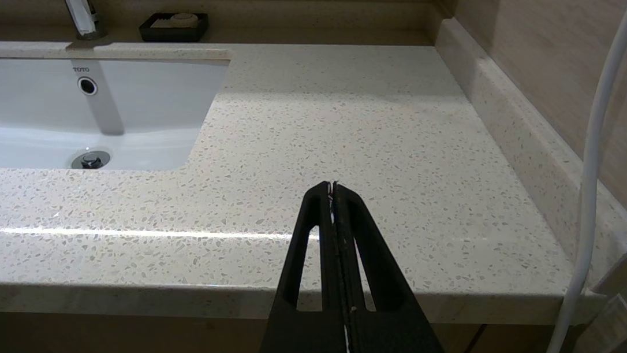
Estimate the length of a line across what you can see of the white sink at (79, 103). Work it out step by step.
Real size ≈ 13.7 cm
Edge pixels: (78, 155), (80, 60)
Size in the image = √((80 - 78)² + (155 - 60)²) = 95 px
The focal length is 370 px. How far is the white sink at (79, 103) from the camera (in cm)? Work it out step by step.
Distance = focal length · real size / size in the image = 370 · 13.7 / 95 = 53.4 cm
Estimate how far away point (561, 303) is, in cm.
23.0
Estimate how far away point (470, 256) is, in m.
0.25
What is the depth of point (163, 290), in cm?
23.2
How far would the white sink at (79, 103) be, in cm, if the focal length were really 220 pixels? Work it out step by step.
Distance = focal length · real size / size in the image = 220 · 13.7 / 95 = 31.7 cm
